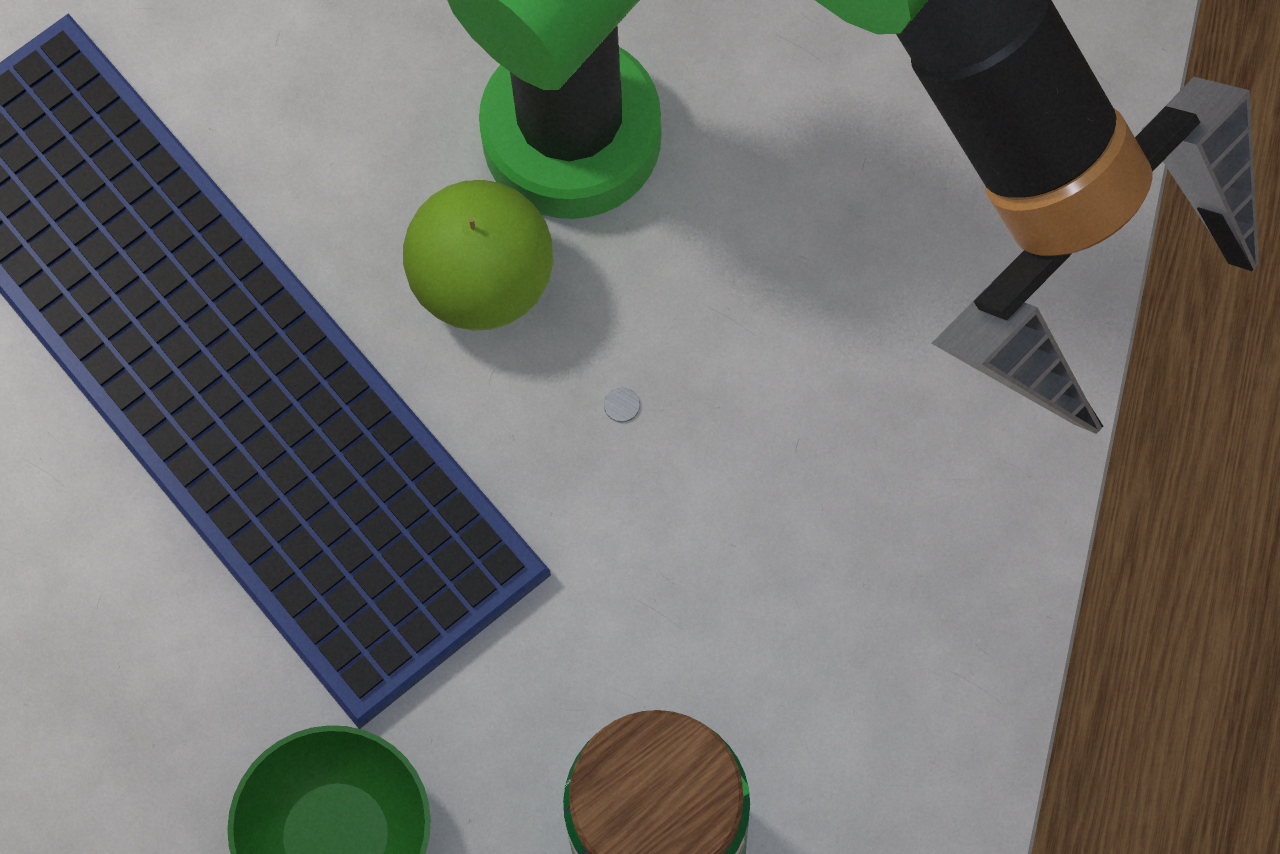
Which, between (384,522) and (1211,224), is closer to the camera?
(1211,224)

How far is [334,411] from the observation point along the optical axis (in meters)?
1.51

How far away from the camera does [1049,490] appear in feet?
4.93

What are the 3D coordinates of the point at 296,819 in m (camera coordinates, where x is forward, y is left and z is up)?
(1.448, 0.178, -0.203)

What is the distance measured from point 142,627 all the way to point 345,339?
19.0 cm

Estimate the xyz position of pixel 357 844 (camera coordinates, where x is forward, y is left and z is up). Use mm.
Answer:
(1443, 146, -215)

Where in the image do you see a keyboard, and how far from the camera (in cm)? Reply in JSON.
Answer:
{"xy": [239, 386], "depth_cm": 151.4}

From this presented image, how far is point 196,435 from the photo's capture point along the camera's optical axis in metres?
1.51

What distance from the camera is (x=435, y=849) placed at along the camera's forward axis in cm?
144.6

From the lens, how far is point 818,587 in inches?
58.60

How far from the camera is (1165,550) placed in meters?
2.33

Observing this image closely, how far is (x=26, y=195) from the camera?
155.7cm

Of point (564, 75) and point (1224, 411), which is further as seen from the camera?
point (1224, 411)

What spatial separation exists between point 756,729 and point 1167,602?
934mm

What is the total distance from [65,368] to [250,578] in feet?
0.53

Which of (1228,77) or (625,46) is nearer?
(625,46)

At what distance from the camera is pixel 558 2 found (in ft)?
4.46

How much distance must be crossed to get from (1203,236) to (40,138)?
3.912 ft
